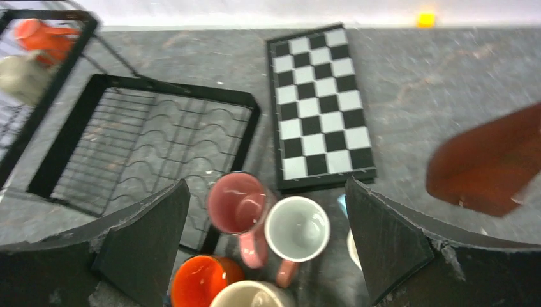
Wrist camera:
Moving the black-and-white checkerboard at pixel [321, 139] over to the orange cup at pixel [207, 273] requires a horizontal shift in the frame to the left.
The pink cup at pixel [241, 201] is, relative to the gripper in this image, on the left.
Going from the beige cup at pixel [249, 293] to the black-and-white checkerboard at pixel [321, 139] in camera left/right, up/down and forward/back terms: 113 millimeters to the right, 199 millimeters up and 119 millimeters forward.
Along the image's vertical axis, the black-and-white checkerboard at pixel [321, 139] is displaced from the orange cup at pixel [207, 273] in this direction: up.
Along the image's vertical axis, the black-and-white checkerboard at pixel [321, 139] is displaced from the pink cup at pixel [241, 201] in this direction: up.
